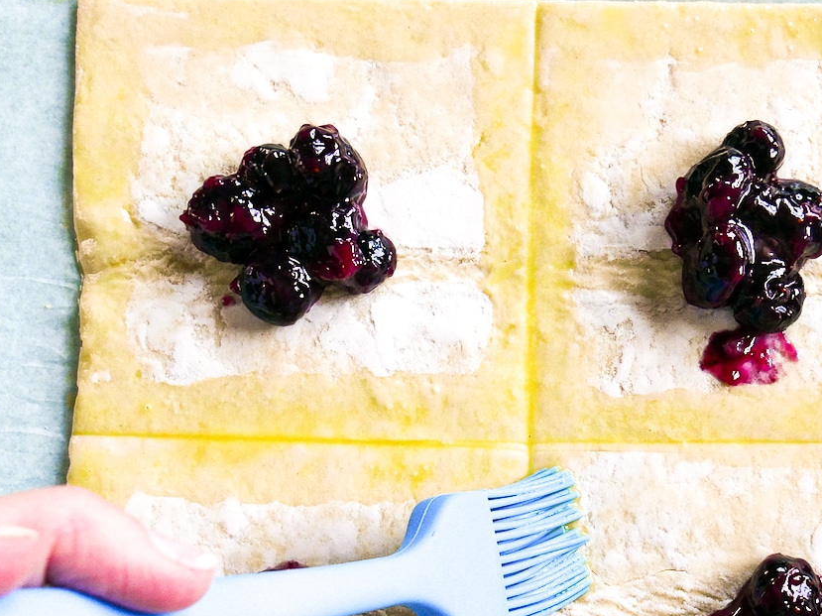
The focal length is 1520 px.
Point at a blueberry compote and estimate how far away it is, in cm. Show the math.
Pixel: (749, 248)
Edge pixels: (749, 121), (749, 381)
Apparent span = 381 − 121 = 260 px
True span ≈ 6.6 cm
Distance from the camera = focal length × true span / apparent span = 1520 × 6.6 / 260 = 38.6 cm
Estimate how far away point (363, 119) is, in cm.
40.6
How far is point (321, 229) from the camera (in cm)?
38.6
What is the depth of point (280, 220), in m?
0.391
